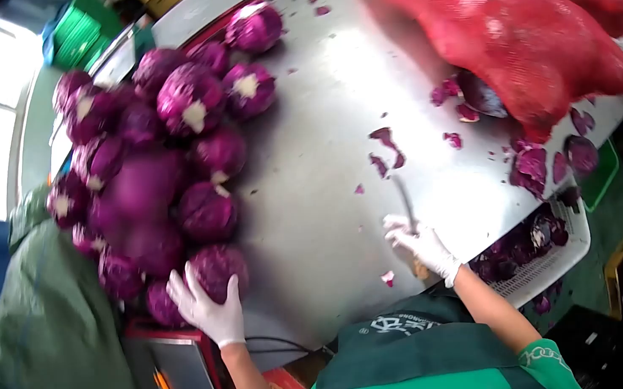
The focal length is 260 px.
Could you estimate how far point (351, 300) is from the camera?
1.525 ft

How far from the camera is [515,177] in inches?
16.67

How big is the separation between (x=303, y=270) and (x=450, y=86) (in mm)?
505

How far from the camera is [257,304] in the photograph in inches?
20.16

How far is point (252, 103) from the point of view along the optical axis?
1.516 ft

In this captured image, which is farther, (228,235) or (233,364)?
(228,235)

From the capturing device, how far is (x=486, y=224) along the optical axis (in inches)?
17.38

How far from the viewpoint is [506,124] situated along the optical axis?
443mm

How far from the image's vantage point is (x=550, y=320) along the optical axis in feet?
2.663

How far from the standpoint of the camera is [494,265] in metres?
0.788

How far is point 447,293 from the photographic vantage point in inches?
17.07

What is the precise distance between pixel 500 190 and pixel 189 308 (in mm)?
628

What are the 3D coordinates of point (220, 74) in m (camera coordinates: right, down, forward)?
(-0.200, -0.259, 0.493)

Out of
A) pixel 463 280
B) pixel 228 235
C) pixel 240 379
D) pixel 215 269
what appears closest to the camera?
pixel 240 379

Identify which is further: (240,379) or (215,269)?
(215,269)

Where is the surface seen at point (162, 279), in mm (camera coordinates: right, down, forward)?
(-280, 148, 406)

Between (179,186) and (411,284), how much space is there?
487 mm

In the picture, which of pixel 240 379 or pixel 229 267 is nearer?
pixel 240 379

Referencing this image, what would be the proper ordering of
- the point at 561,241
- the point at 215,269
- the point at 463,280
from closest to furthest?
the point at 463,280 < the point at 215,269 < the point at 561,241

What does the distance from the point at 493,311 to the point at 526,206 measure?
0.954 ft

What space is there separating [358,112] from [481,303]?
1.403 feet

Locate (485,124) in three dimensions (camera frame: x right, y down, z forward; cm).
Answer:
(36.9, -16.4, 46.1)

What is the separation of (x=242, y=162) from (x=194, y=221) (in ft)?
0.493
